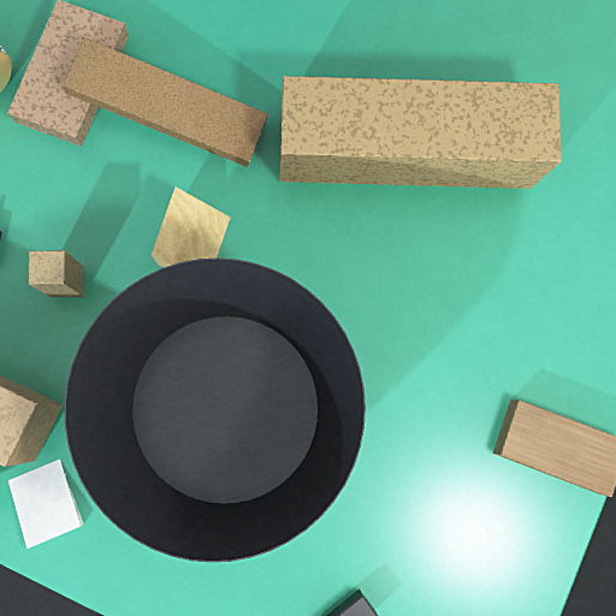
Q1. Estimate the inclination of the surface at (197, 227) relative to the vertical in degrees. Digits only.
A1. 44

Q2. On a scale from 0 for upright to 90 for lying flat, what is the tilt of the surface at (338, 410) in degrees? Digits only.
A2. 12

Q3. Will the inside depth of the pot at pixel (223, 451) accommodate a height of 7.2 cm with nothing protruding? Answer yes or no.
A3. Yes.

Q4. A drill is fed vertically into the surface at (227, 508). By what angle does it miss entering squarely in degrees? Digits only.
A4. 73

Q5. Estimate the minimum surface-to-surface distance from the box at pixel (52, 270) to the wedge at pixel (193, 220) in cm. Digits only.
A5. 6.1

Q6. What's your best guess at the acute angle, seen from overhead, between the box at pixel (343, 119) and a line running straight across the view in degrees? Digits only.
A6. 1

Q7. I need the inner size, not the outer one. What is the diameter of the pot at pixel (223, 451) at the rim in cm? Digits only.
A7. 18.9

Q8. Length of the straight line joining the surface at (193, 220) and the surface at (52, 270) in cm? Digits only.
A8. 11.8

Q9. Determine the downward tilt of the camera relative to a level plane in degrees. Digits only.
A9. 82

